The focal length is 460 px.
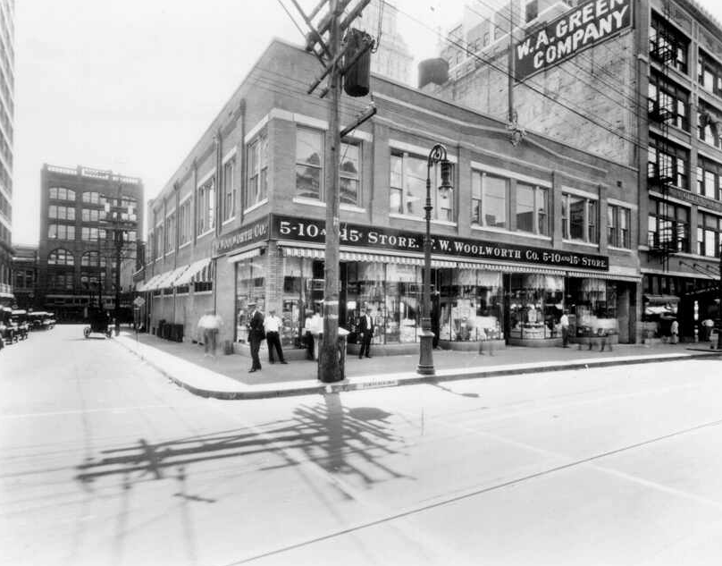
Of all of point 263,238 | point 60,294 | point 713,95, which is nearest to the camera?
point 263,238

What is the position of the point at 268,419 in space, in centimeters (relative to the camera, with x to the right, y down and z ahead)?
(-146, 216, 735)

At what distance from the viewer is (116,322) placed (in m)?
32.5

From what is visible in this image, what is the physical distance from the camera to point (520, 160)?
67.5 feet

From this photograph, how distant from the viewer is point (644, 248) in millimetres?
25656

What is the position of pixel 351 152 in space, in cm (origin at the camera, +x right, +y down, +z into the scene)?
(-33, -451, 1604)

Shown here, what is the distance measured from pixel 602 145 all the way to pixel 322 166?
743 inches

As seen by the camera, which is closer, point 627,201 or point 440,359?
point 440,359

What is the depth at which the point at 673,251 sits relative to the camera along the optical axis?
26.1 meters

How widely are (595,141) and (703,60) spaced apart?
11.6 m

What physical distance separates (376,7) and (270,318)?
2414 centimetres

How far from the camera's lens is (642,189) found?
25.5m

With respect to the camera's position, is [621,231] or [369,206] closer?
[369,206]

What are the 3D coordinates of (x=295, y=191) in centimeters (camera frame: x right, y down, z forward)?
(-205, -285, 1452)

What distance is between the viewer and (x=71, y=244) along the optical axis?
2918 inches

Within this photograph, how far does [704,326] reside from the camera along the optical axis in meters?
29.0

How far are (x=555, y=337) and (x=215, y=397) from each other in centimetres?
1727

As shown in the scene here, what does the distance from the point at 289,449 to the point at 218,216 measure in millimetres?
15272

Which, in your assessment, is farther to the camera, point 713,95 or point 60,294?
point 60,294

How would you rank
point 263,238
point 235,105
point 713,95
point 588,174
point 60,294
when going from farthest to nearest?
point 60,294
point 713,95
point 588,174
point 235,105
point 263,238

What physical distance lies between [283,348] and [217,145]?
401 inches

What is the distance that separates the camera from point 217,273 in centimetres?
1925

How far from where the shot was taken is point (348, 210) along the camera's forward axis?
15631mm
